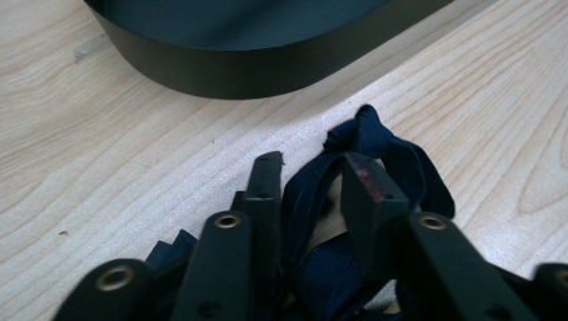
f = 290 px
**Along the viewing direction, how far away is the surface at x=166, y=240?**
Roughly 10.6 cm.

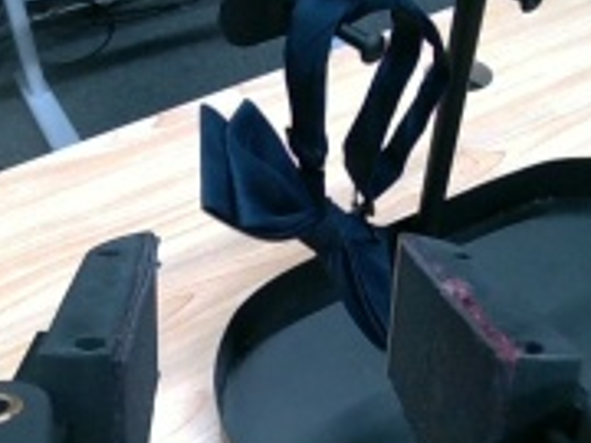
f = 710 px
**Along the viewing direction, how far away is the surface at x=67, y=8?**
Roughly 203.4 cm.

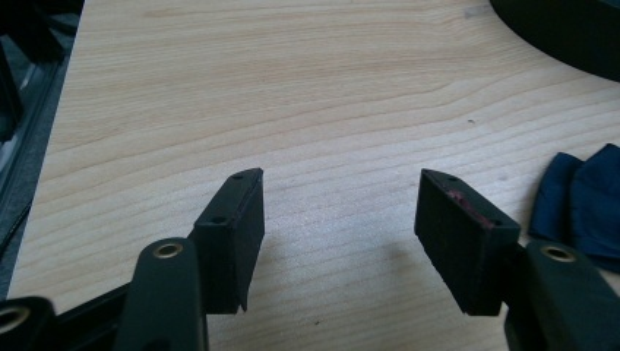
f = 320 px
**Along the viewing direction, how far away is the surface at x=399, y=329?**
Roughly 10.0 cm.

